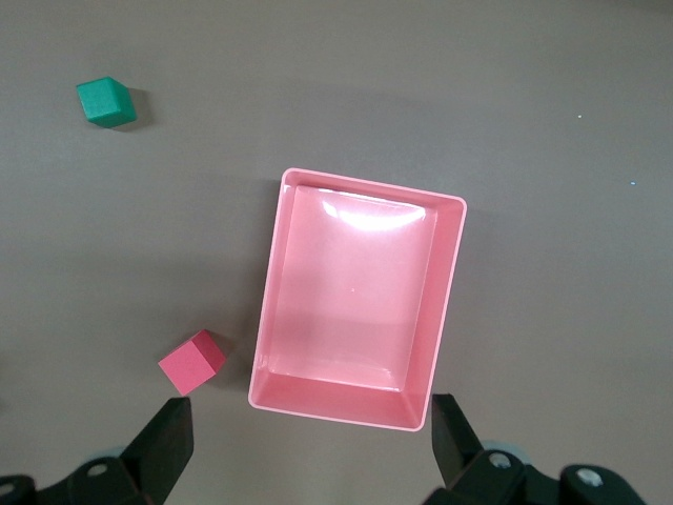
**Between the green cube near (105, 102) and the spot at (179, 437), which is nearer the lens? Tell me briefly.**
The spot at (179, 437) is closest.

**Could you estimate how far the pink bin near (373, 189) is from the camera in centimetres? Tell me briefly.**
Approximately 55.0 cm.

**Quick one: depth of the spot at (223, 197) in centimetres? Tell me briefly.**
61.4 cm, roughly.

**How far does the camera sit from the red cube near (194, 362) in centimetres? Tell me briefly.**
About 57.2 cm from the camera.

